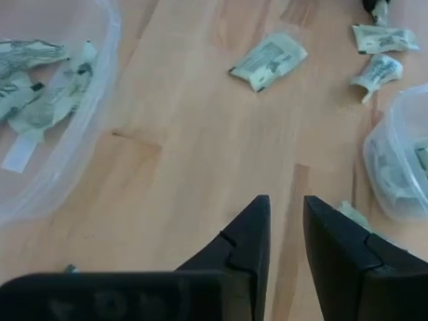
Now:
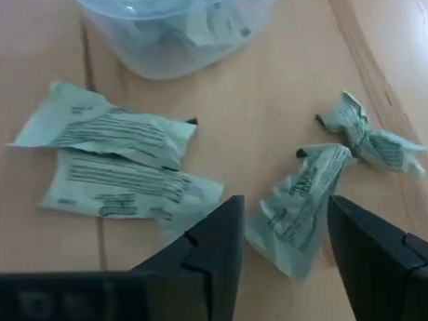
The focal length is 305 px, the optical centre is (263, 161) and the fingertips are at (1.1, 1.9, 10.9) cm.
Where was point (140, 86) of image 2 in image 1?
[380, 213]
